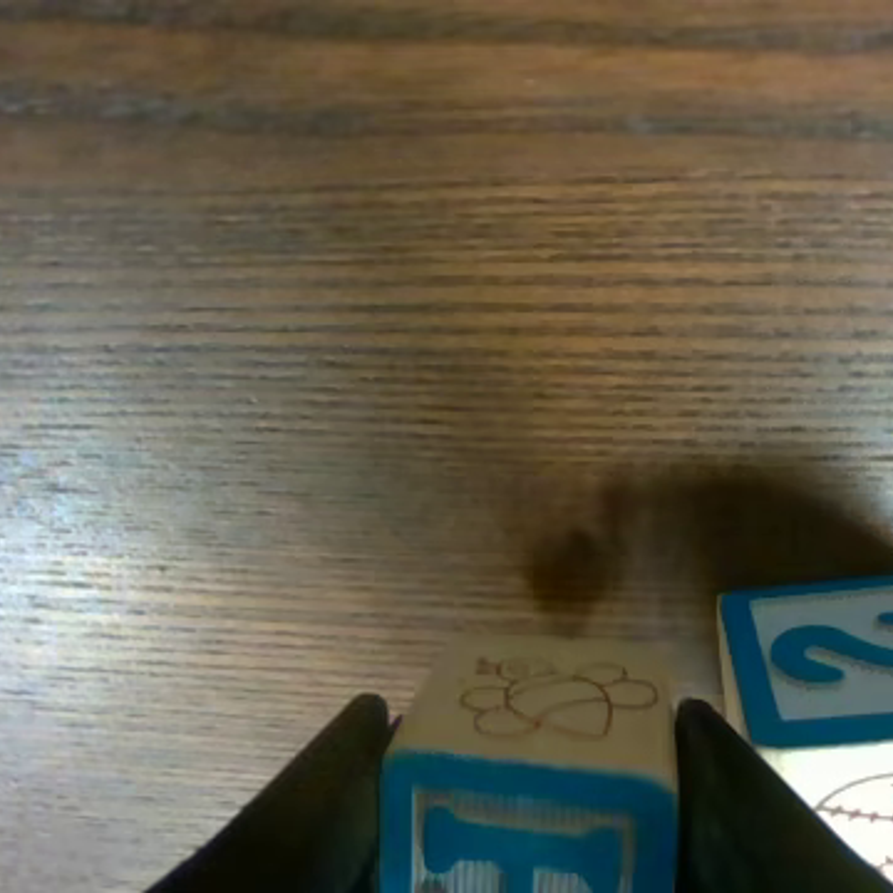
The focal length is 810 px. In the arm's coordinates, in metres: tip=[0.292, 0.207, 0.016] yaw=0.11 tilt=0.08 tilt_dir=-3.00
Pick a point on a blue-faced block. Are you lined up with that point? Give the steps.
Blue-faced block: pixel (529, 760)
Spot straight below the gripper: (524, 738)
Offset right in the image ≈ 0.002 m
Offset up in the image ≈ 0.012 m (measured parallel to the ground, though from here the point appears below the landing spot)
Image right, in the arm's axes = (cos(yaw), sin(yaw)) = (cos(0.11), sin(0.11)) = (0.994, 0.110)
Image up, in the arm's axes = (-sin(yaw), cos(yaw)) = (-0.110, 0.994)
Move = offset right × image right + offset up × image up = 0.002 × (0.994, 0.110) + 0.012 × (-0.110, 0.994) = (0.001, 0.012) m
Target = tip + move = (0.292, 0.207) + (0.001, 0.012) = (0.293, 0.219) m
Length of the move = √(0.001² + 0.012²) = 0.012 m
Lined up (within 0.02 m)? 0.012 < 0.02, so yes
